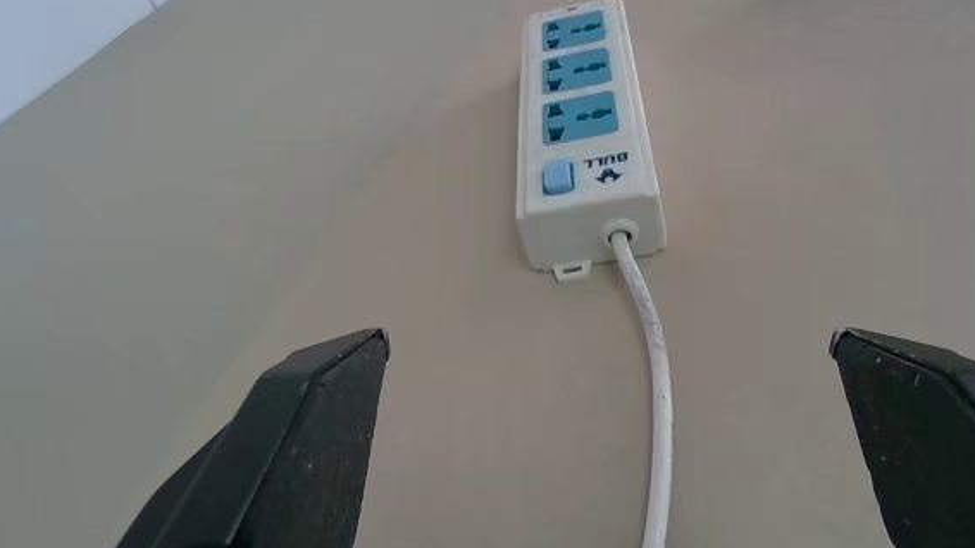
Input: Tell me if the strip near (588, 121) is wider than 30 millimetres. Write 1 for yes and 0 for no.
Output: 1
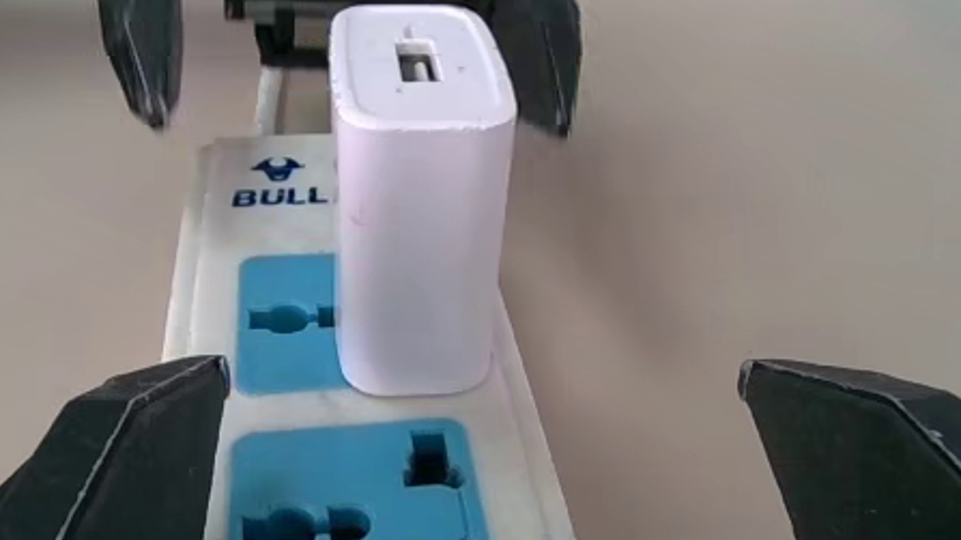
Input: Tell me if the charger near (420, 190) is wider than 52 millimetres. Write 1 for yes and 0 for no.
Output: 0
